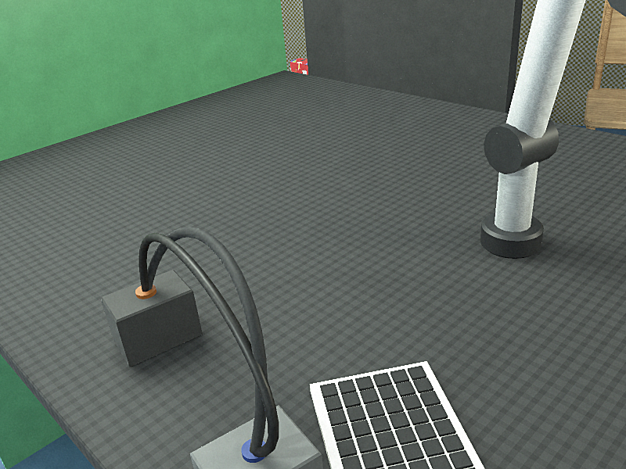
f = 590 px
### Farther one, the surface at 244,402 or the surface at 207,28?
The surface at 207,28 is farther.

### Farther one, the surface at 548,248 or the surface at 380,424?
The surface at 548,248 is farther.

### Farther one, the surface at 546,14 or the surface at 259,399?
The surface at 546,14 is farther.

### How far away does the surface at 446,406 sit from the point where this was shot?
Estimated at 22.8 in.

### What is the distance between the surface at 548,248 and the surface at 244,402, measured point to point?
Roughly 19.1 in in a straight line.

